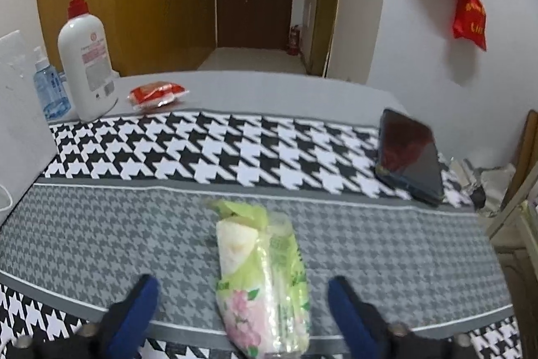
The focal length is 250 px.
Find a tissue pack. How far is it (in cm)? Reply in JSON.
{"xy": [262, 280], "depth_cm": 11.4}
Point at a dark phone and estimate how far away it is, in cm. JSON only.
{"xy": [409, 155], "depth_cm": 22.0}
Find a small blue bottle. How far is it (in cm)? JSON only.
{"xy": [49, 87], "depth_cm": 27.1}
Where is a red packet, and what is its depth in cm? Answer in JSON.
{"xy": [157, 93], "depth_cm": 27.4}
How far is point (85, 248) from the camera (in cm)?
16.0
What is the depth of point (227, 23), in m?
2.870
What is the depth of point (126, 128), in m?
0.264
